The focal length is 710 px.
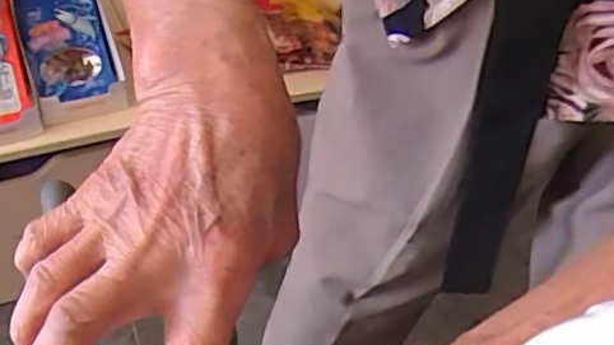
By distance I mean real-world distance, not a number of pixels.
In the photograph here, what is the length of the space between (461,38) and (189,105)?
0.25m

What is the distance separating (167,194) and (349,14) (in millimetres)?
285

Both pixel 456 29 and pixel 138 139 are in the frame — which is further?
pixel 456 29

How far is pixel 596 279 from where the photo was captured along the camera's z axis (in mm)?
262

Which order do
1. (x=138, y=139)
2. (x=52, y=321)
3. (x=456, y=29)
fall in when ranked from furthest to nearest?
(x=456, y=29)
(x=138, y=139)
(x=52, y=321)

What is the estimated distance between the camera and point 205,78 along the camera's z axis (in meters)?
0.26

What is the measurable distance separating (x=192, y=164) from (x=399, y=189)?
283 millimetres

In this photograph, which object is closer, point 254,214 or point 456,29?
point 254,214

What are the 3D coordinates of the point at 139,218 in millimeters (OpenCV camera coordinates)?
(-59, 16, 243)

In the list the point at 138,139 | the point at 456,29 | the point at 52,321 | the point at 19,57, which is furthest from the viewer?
the point at 19,57

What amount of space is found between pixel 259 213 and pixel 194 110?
4.5 centimetres

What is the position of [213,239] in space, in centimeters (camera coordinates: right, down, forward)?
(-3.2, 2.3, 24.0)

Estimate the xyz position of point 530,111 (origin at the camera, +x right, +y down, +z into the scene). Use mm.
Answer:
(124, -35, 439)

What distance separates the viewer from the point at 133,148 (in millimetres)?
262

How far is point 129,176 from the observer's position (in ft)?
0.83

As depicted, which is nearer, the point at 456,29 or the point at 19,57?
the point at 456,29

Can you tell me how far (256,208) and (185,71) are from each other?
59 mm

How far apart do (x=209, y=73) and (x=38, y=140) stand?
71.2 centimetres

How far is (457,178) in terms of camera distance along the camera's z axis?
485mm

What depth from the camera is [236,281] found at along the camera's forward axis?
0.795 feet

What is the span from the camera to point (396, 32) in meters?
0.47

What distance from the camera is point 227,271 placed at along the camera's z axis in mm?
239

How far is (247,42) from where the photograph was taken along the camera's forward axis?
0.883ft
